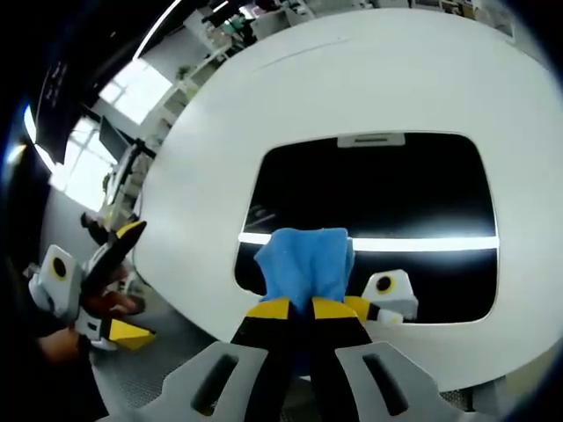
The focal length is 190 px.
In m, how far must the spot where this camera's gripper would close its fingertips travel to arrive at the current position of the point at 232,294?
0.086

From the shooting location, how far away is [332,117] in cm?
19.2

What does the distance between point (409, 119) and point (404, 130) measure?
0.022 metres

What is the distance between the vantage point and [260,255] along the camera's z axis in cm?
12.7

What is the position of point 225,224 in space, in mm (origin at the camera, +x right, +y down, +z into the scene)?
(-77, 12, 209)

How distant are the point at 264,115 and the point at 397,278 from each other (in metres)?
0.277

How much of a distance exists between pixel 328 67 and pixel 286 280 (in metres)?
0.335

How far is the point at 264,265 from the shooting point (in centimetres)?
12.2

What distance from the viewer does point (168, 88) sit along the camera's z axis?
3.166m

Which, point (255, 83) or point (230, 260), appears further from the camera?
point (255, 83)

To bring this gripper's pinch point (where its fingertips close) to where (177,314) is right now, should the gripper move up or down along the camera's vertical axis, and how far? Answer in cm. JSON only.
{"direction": "down", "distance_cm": 8.6}

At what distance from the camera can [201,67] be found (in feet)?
8.232

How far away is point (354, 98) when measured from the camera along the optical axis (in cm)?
18.8

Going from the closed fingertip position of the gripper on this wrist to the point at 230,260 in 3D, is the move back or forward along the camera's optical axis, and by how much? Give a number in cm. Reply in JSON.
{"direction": "forward", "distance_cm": 5.8}

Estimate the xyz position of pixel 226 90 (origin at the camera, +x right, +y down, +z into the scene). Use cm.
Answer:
(-19.1, -36.5, 43.5)

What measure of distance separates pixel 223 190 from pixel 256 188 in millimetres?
66

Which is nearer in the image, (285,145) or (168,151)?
(285,145)

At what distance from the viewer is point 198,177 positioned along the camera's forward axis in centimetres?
28.8

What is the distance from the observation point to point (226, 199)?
22.5 cm

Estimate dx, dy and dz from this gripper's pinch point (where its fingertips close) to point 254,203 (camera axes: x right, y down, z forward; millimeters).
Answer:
(-49, -67, 64)

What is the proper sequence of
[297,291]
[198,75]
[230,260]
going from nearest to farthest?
[297,291]
[230,260]
[198,75]

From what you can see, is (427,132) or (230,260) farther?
(230,260)

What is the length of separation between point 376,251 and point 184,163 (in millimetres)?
401

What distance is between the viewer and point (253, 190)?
20.0cm

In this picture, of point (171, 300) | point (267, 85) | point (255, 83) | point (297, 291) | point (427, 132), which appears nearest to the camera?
point (297, 291)

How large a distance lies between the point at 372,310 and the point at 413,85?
0.840 ft

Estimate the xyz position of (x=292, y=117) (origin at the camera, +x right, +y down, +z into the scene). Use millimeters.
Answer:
(2, -131, 226)
